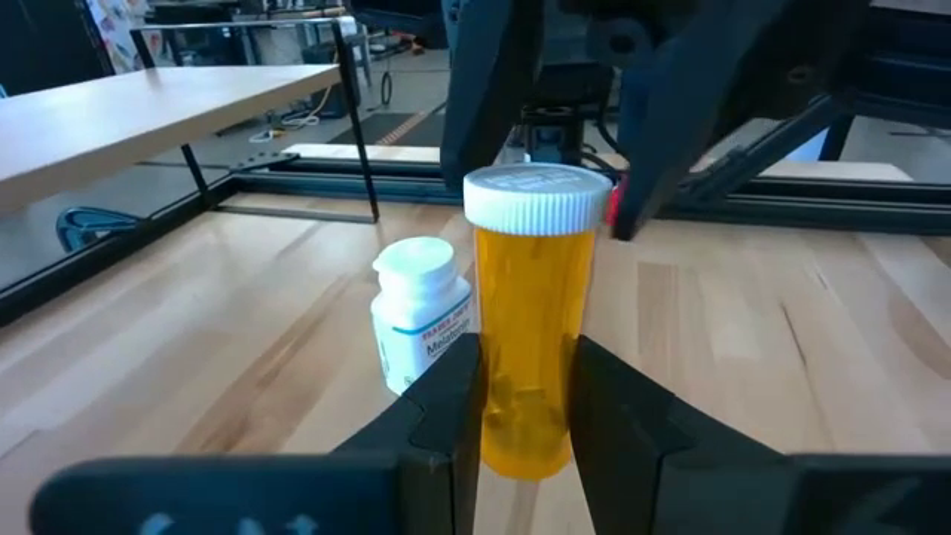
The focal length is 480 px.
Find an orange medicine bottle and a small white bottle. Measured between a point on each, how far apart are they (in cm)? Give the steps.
Orange medicine bottle: pixel (537, 202), depth ≈ 7.5 cm
Small white bottle: pixel (421, 309), depth ≈ 23.5 cm
Gap in the image plane ≈ 4.7 cm
Depth gap = 23.5 − 7.5 = 16.0 cm
Distance = √(gap in the image plane² + depth gap²) = √(4.7² + 16.0²) = 16.7 cm
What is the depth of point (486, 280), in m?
0.086
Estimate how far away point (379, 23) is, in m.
0.164
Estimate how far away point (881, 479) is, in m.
0.035
